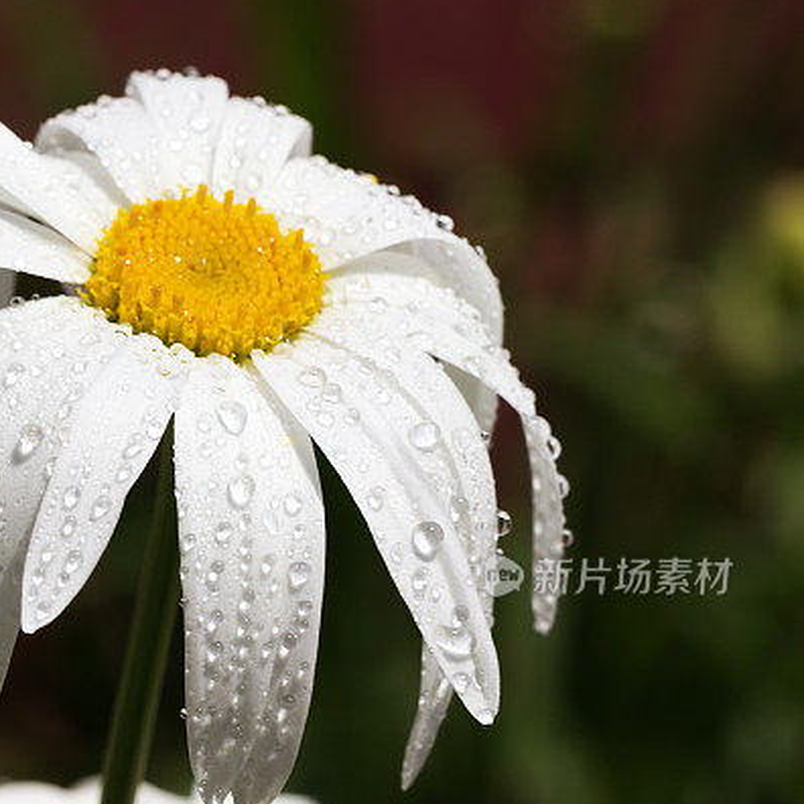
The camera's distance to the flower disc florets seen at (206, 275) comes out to 24.4 centimeters.
